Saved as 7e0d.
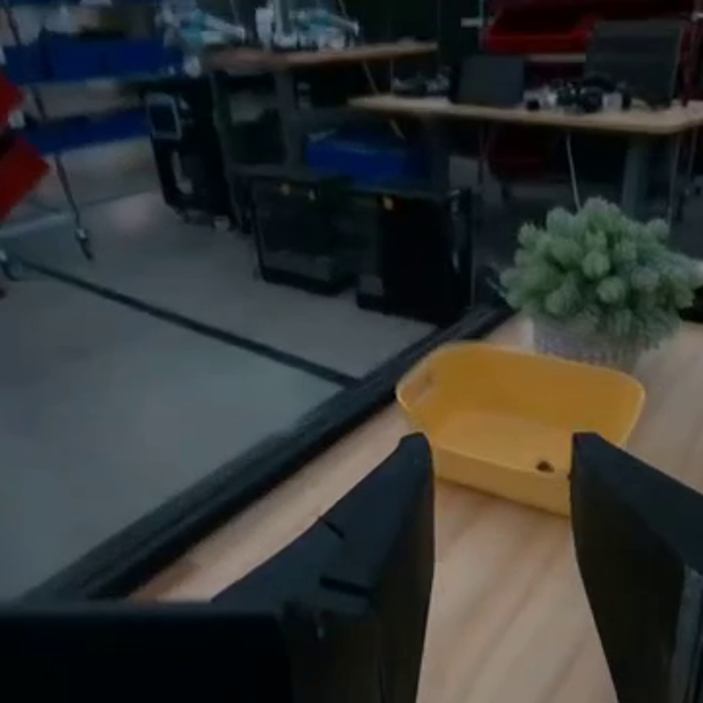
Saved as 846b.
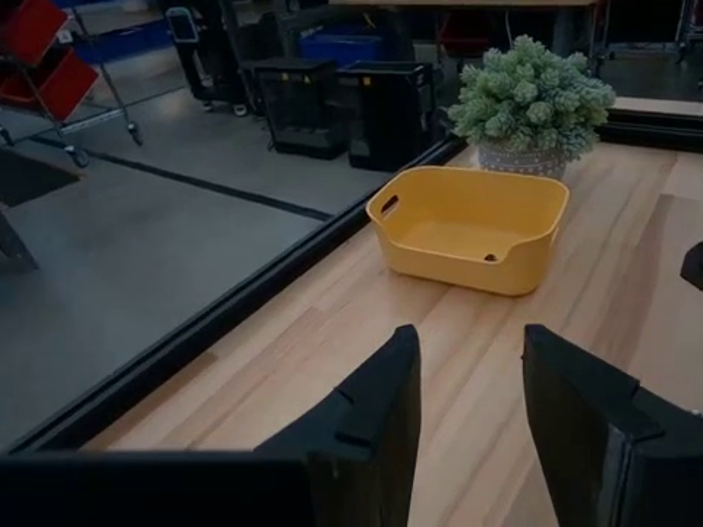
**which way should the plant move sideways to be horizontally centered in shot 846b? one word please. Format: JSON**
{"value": "left"}

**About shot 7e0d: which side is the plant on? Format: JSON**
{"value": "right"}

